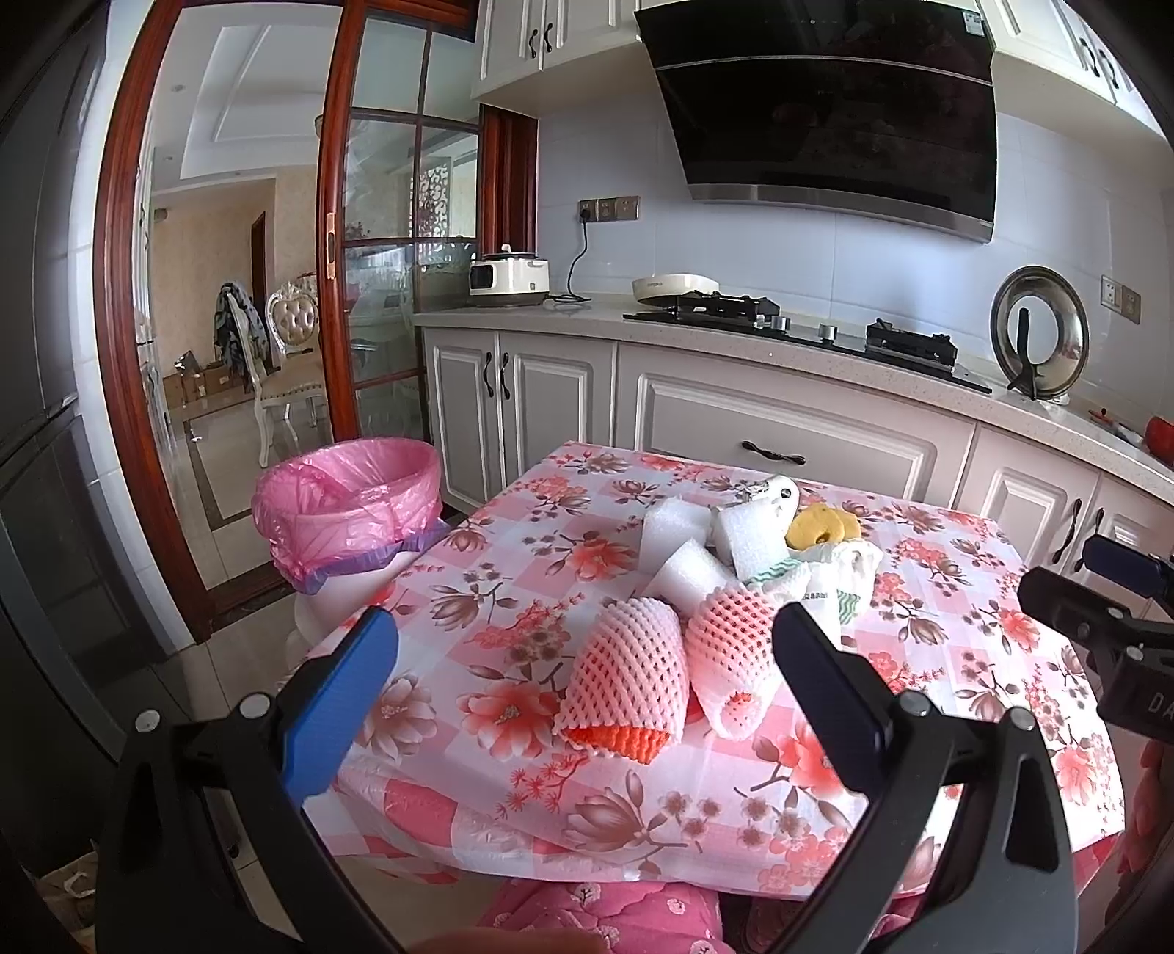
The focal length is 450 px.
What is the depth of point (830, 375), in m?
0.660
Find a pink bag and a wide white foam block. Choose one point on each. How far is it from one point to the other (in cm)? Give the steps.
Pink bag: pixel (340, 508), depth: about 42.2 cm
Wide white foam block: pixel (674, 521), depth: about 43.0 cm
Offset across the image: about 34.1 cm
Depth offset = 43.0 - 42.2 = 0.8 cm
Total distance = sqrt(offset across the image^2 + depth offset^2) = sqrt(34.1^2 + 0.8^2) = 34.1 cm
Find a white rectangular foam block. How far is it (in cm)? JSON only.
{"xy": [756, 531], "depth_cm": 39.0}
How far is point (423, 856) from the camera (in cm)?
19.9
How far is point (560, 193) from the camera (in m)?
1.496
